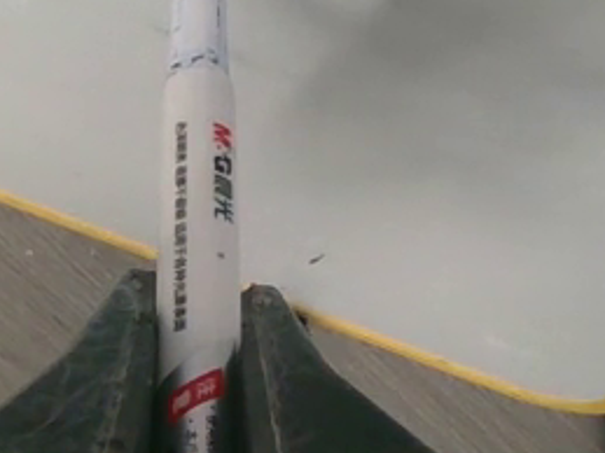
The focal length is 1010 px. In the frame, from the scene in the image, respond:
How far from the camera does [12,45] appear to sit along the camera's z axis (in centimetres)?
22.8

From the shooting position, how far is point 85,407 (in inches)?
3.69

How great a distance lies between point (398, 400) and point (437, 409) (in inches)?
0.57

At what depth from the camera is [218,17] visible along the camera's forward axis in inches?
5.70

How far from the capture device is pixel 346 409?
0.096m

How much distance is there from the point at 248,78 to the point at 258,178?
0.049m

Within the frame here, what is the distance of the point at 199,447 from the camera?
0.108 metres

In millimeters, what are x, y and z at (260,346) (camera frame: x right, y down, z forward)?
(-5, 13, 113)

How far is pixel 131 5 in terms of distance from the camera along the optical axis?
0.193 meters

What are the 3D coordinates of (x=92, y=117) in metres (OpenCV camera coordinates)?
(-0.053, -0.027, 0.250)

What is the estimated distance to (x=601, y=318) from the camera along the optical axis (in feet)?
0.860

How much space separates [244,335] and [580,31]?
75 mm

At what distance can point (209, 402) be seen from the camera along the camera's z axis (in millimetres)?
112

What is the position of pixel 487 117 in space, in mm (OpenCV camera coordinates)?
(34, -20, 190)

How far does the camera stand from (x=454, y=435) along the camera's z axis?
0.371 meters
